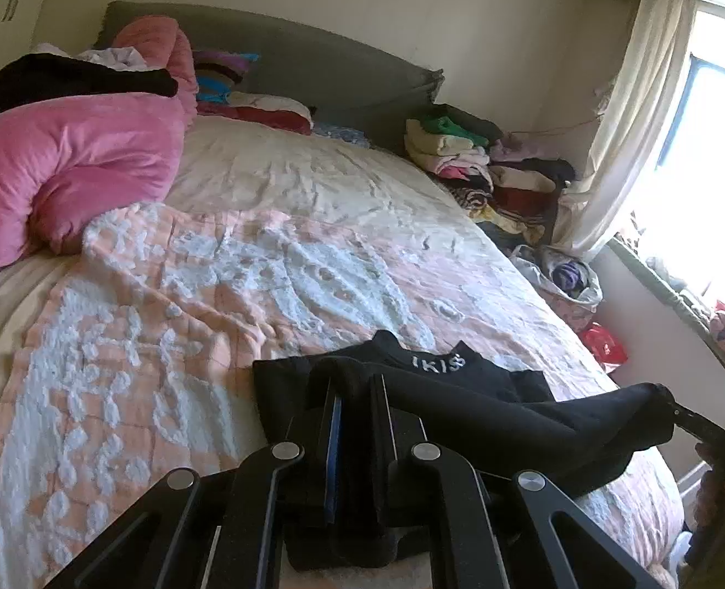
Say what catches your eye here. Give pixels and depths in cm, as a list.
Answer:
- peach quilt (162, 307): 30.5 cm

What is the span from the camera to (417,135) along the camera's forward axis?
175.8 cm

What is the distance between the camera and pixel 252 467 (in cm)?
6.7

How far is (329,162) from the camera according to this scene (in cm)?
116.2

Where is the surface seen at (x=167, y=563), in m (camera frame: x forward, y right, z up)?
(0.037, -0.034, -0.046)

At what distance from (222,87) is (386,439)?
5.753 feet

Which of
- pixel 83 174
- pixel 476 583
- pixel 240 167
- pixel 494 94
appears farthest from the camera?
pixel 494 94

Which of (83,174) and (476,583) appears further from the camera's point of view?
(83,174)

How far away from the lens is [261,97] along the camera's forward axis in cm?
145.1

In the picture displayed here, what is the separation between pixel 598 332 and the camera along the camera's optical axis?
1463 millimetres

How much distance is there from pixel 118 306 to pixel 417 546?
1.174ft

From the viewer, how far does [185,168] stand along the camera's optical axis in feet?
2.243

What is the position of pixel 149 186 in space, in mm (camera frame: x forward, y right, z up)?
(446, -339, 177)

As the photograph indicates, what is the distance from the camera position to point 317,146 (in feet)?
4.320

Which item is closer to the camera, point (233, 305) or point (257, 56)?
point (233, 305)

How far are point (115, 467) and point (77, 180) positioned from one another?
0.386 meters

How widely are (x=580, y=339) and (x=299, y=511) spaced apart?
1.799 metres

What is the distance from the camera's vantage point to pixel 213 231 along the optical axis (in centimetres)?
47.6
